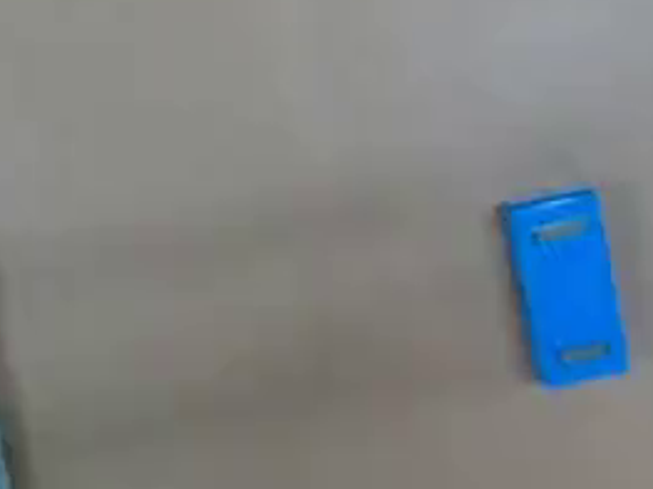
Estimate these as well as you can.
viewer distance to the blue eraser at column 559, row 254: 55cm.
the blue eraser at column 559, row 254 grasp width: 5cm.
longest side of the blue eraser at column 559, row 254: 11cm.
